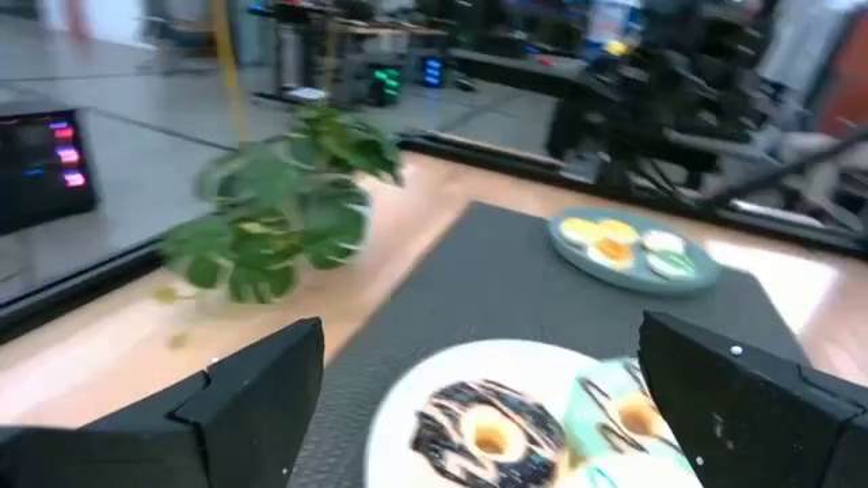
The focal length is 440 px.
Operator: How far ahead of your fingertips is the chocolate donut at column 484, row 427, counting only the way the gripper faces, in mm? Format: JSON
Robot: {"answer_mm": 89}
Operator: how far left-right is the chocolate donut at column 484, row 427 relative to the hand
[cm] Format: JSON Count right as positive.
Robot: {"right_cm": 1.4}
